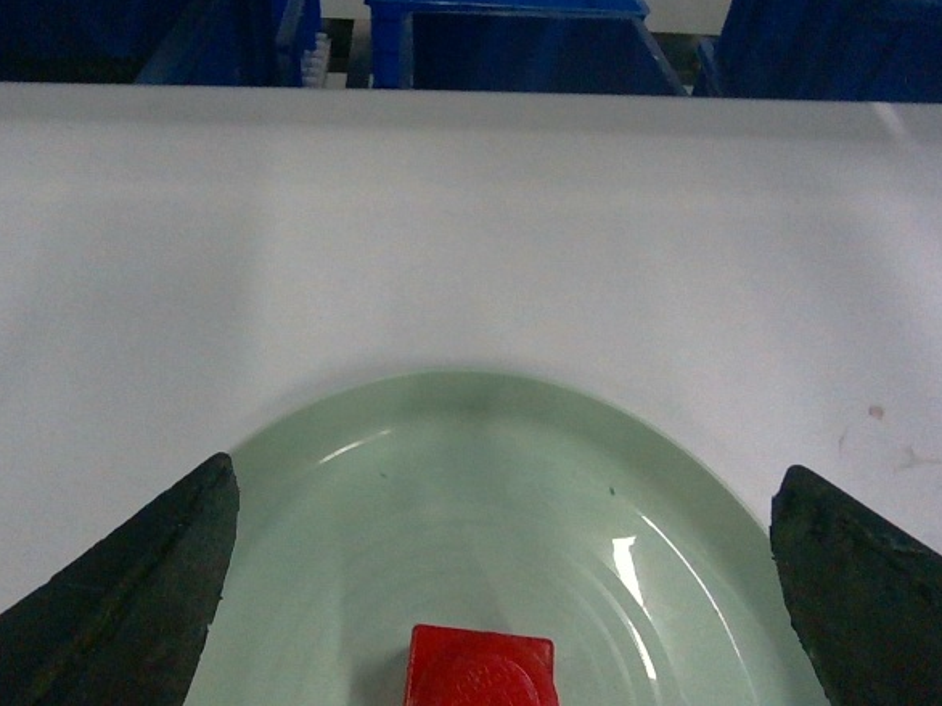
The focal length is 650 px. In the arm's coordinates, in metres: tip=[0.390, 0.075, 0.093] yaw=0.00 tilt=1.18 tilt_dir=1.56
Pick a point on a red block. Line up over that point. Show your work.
Red block: pixel (479, 671)
Spot straight below the gripper: (471, 617)
Offset right in the image ≈ -0.002 m
Offset up in the image ≈ -0.020 m
Image right, in the arm's axes = (cos(yaw), sin(yaw)) = (cos(0.00), sin(0.00)) = (1.000, 0.000)
Image up, in the arm's axes = (-sin(yaw), cos(yaw)) = (0.000, 1.000)
Move = offset right × image right + offset up × image up = -0.002 × (1.000, 0.000) + (-0.020) × (0.000, 1.000) = (-0.002, -0.020) m
Goal = tip + move = (0.390, 0.075) + (-0.002, -0.020) = (0.388, 0.055) m
Length of the move = √((-0.002)² + (-0.020)²) = 0.02010 m
Already lined up (within 0.02 m)? 0.02010 ≥ 0.02, so no
